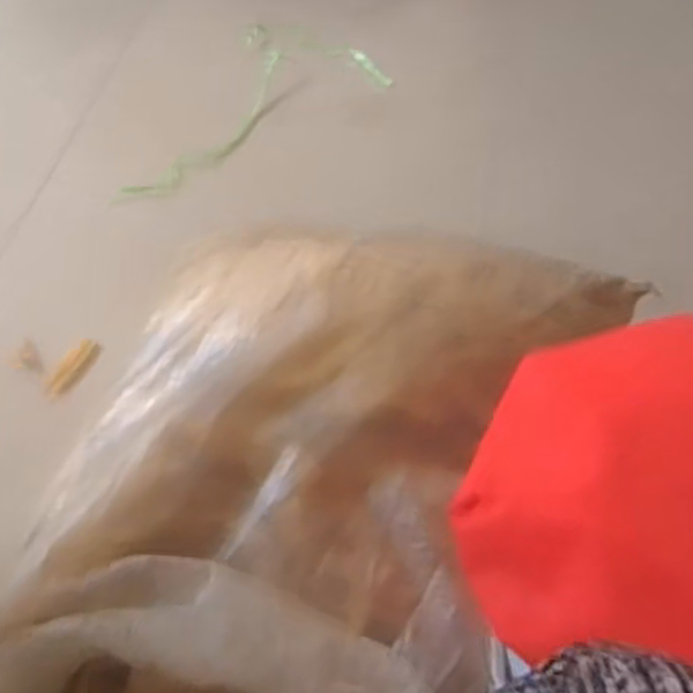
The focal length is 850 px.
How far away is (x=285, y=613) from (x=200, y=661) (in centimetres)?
7.6

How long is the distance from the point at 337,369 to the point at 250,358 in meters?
0.085

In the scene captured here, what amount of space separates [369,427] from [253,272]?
194 mm

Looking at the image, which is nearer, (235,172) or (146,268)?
(146,268)

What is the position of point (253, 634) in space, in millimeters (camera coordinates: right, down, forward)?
(-77, 220, 696)

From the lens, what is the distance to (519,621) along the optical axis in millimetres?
640

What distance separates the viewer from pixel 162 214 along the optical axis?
1.116 meters

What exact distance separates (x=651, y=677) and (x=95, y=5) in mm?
1214

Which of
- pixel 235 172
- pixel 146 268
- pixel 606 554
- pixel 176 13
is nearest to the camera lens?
pixel 606 554

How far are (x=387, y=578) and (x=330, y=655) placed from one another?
0.098 meters

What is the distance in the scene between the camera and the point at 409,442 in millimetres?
821

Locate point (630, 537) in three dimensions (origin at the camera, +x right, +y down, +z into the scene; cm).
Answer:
(18.4, 12.3, 64.4)

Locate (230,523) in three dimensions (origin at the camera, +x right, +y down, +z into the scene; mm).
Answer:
(-105, 152, 763)

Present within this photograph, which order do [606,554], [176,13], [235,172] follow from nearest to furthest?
[606,554]
[235,172]
[176,13]

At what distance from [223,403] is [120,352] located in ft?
0.915

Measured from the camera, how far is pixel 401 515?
801mm

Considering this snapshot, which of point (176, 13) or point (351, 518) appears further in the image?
point (176, 13)

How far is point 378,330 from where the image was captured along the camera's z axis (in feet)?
2.723

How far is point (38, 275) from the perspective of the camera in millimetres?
1017

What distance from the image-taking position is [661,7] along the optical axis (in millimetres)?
1523

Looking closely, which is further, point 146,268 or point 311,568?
point 146,268

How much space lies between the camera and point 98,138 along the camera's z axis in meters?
1.163

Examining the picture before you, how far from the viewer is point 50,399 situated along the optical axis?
0.947 m
